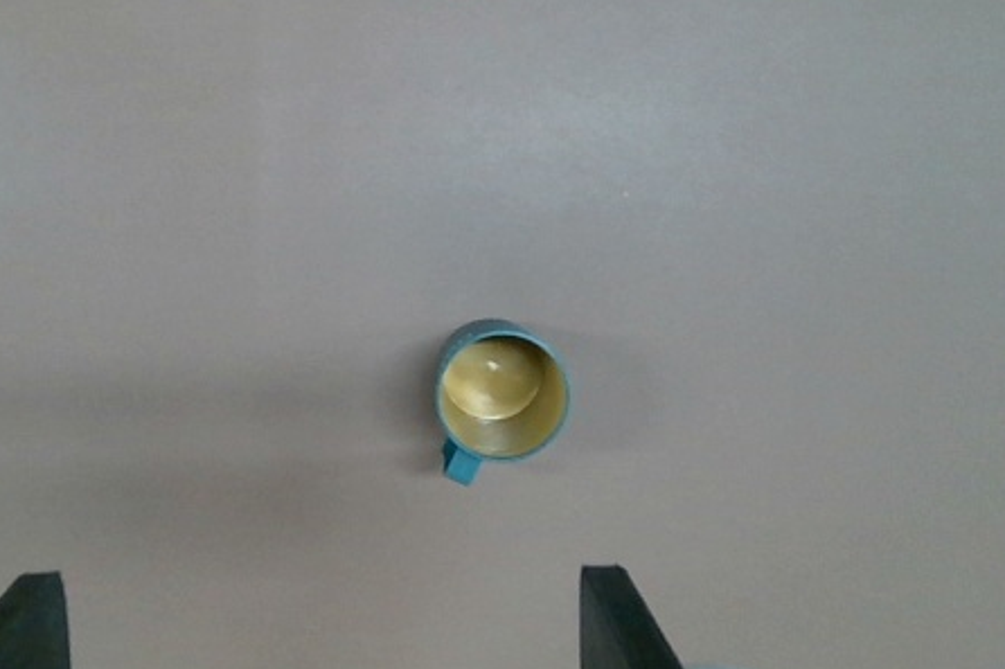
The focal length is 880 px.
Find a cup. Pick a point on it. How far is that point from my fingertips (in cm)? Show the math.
Where the fingertips would meet: at (324, 584), depth ≈ 16.4 cm
Cup: at (503, 393), depth ≈ 61.8 cm
Forward = object depth − fingertip depth = 61.8 − 16.4 = 45.4 cm
Right of the fingertips ≈ 9.7 cm
Down from the fingertips ≈ 2.9 cm
Distance = √(forward² + right² + down²) = √(45.4² + 9.7² + 2.9²) = 46.5 cm
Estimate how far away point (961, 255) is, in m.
0.61
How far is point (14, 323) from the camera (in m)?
0.64
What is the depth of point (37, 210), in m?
0.64
